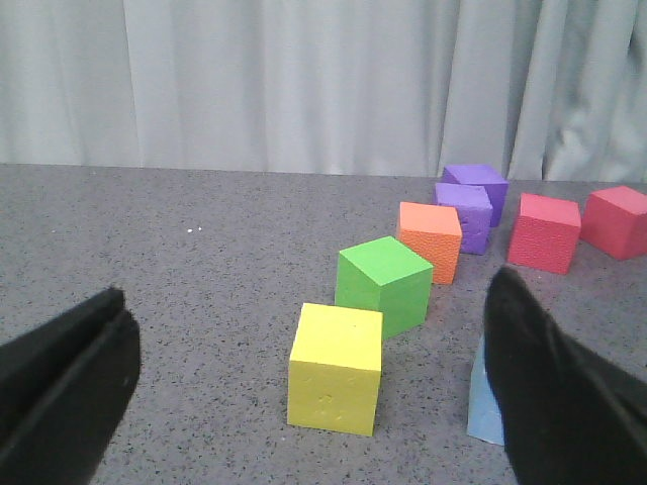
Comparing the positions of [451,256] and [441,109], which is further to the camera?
[441,109]

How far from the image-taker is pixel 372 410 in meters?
0.335

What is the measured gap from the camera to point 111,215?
0.605 meters

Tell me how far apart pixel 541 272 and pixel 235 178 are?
0.425 metres

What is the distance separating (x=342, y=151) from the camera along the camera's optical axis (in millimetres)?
742

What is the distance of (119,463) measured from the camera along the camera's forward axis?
0.319 meters

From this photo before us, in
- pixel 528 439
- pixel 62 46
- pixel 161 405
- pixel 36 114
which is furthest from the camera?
pixel 36 114

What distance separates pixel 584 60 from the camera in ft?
2.298

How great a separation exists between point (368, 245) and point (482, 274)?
6.08 inches

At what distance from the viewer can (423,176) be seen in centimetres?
76.6

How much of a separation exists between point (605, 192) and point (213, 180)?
19.89 inches

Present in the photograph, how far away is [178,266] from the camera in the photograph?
0.517 meters

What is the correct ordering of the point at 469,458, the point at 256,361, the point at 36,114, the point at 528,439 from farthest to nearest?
the point at 36,114 > the point at 256,361 > the point at 469,458 > the point at 528,439

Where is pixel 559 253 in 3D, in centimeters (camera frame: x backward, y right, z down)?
(-52.9, 24.9, 3.5)

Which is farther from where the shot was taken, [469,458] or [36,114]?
[36,114]

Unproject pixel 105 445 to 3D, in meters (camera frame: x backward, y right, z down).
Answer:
(-0.085, -0.037, 0.038)

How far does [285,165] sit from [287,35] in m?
0.184

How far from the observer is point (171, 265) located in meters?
0.518

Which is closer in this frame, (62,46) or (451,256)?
(451,256)

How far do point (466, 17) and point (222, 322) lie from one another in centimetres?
49.0

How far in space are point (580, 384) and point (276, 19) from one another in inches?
26.07

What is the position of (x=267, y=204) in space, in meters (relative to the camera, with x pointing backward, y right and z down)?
(-0.653, -0.075, -0.020)

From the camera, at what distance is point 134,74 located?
678 millimetres
